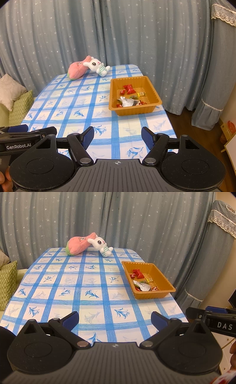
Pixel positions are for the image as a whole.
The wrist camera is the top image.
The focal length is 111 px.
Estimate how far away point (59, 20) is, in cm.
71.2
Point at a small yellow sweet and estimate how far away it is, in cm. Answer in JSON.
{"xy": [141, 93], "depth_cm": 58.0}
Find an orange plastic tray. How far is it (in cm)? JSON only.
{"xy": [153, 90], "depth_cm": 49.6}
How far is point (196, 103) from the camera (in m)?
1.329
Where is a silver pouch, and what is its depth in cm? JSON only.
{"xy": [126, 102], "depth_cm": 49.7}
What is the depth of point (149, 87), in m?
0.553
